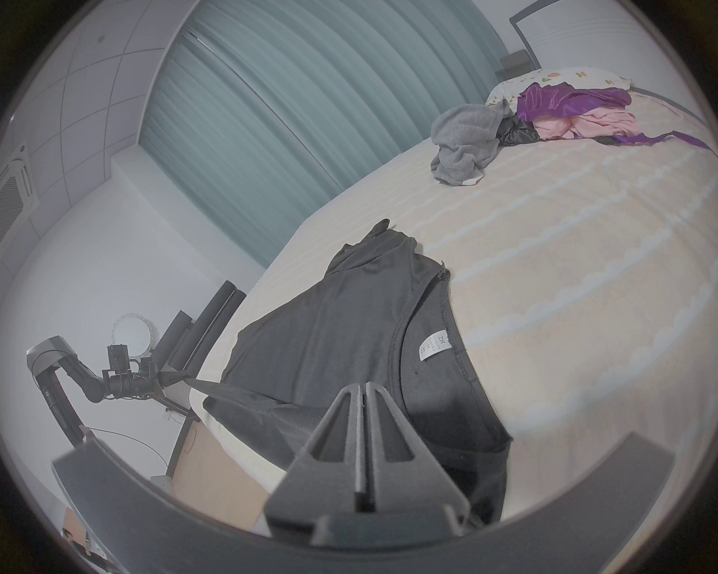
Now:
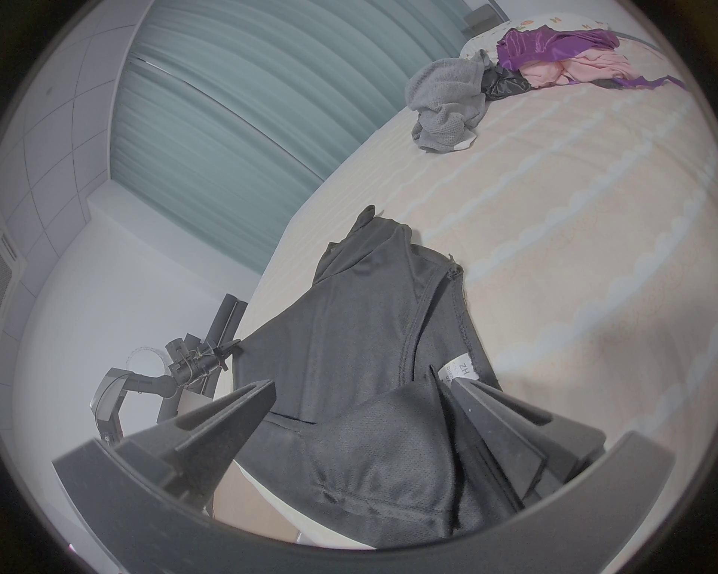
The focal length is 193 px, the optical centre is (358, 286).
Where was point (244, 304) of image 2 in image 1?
[241, 293]
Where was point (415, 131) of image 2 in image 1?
[433, 163]
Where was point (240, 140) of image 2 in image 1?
[271, 137]
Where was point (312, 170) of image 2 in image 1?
[332, 177]
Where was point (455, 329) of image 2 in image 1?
[438, 313]
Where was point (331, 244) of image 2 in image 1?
[346, 246]
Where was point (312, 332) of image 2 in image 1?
[318, 315]
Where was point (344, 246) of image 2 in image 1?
[357, 248]
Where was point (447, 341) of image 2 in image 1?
[431, 322]
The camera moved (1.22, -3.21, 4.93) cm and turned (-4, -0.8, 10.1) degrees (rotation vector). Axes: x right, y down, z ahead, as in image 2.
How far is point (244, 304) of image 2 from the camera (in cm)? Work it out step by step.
Same point in image 1: (241, 293)
Lens distortion: too large to triangulate
Estimated depth ≈ 214.9 cm
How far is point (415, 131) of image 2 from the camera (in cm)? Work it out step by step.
Same point in image 1: (433, 163)
Lens distortion: too large to triangulate
Estimated depth ≈ 35.8 cm
